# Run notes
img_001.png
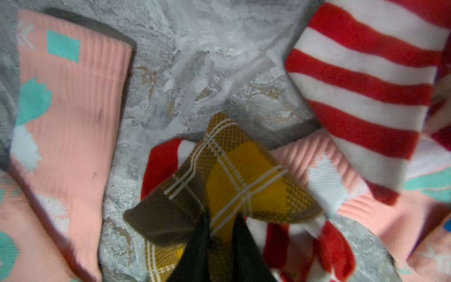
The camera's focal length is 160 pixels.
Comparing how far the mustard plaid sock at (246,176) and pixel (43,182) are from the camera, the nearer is the mustard plaid sock at (246,176).
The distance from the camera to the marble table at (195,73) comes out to 12 cm.
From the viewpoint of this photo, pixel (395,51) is 10 cm away.
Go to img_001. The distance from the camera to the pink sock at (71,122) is 12 cm.
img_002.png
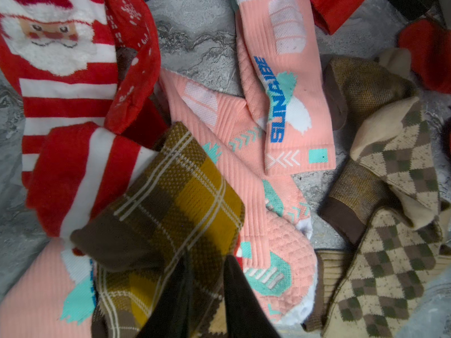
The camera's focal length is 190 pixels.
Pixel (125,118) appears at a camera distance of 10 cm.
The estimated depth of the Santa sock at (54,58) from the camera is 14 cm.
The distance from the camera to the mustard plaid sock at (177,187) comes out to 10 cm.
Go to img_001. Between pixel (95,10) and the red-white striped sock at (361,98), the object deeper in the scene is pixel (95,10).
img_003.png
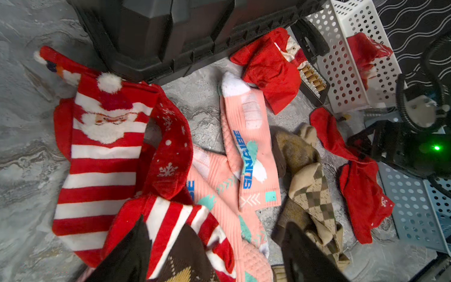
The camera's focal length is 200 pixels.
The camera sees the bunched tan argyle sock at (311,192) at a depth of 37 cm.
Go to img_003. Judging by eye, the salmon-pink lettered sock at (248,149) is 32 cm from the camera.
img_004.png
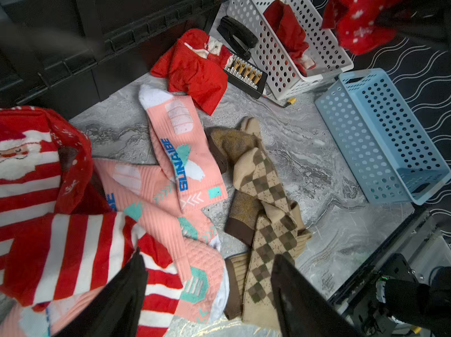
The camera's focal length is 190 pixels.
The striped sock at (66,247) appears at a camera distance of 17 cm.
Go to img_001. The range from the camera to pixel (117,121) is 12 cm.
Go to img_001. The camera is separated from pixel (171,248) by 10 cm.
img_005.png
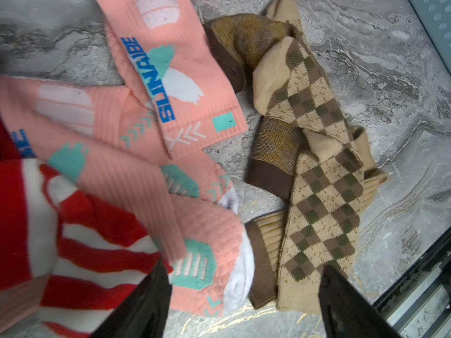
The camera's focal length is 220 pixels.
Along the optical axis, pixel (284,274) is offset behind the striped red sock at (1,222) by 6 cm.
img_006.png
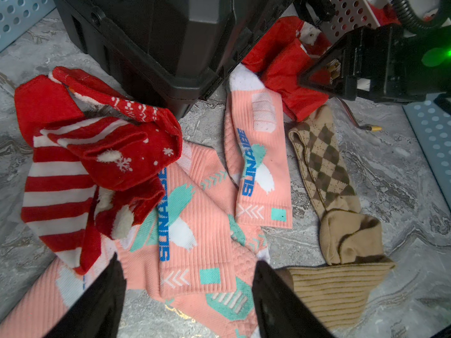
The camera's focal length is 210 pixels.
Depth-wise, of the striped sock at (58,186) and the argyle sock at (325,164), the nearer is the striped sock.
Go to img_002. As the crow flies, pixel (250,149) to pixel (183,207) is 12 cm.
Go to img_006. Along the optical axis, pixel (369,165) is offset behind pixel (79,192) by 20 cm.
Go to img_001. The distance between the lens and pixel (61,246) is 13 cm.
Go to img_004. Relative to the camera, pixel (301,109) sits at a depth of 48 cm.
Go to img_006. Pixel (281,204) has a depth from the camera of 30 cm.
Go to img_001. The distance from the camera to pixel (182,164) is 11 cm.
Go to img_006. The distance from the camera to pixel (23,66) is 22 cm.
